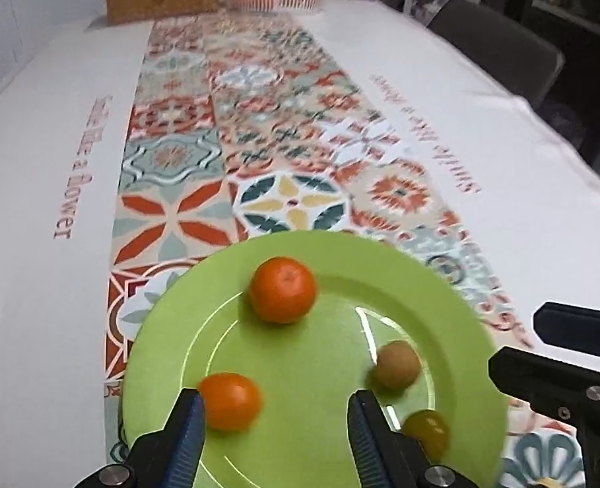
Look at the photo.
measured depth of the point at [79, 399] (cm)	20.8
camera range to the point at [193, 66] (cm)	55.9
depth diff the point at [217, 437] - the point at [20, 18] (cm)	-110.8
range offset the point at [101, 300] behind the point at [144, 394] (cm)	6.4
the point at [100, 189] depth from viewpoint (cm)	34.6
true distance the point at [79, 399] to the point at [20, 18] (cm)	194.0
